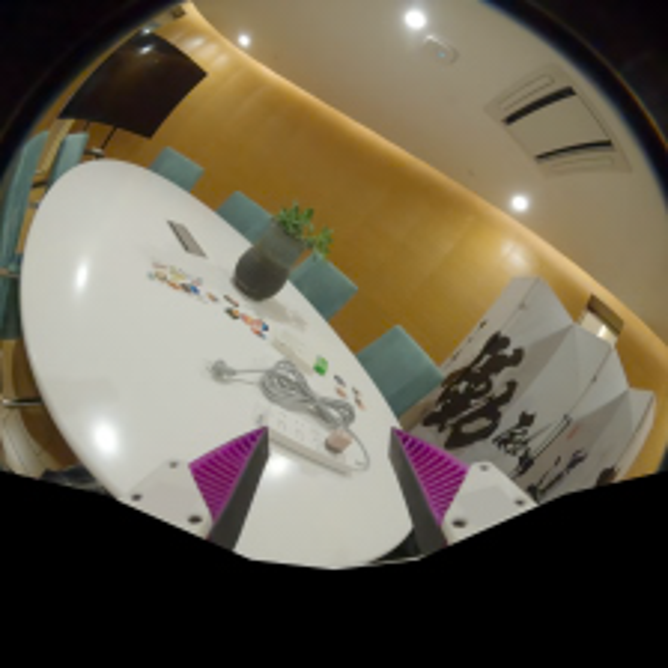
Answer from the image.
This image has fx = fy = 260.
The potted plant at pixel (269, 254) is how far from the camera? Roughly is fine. 0.9 metres.
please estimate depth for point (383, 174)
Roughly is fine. 2.9 metres.
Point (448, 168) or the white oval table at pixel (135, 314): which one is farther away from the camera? Point (448, 168).
